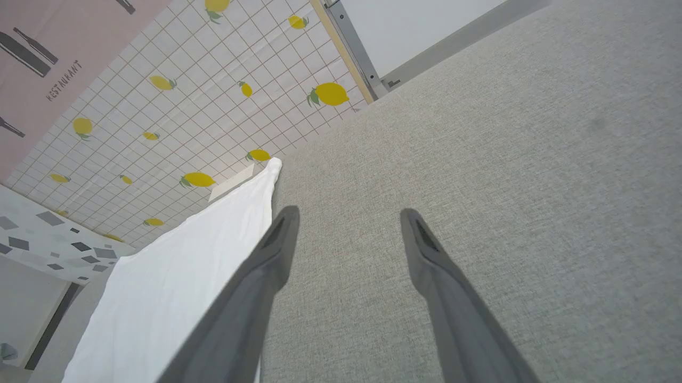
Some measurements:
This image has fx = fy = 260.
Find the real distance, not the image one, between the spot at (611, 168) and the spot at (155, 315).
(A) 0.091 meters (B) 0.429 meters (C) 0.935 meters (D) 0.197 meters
(B) 0.429 meters
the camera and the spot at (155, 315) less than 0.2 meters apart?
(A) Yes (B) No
(B) No
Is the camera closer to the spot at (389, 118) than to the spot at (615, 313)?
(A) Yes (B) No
(B) No
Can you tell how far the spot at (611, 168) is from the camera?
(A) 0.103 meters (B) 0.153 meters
(B) 0.153 meters
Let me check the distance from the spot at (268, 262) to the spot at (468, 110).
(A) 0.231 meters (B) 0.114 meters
(A) 0.231 meters
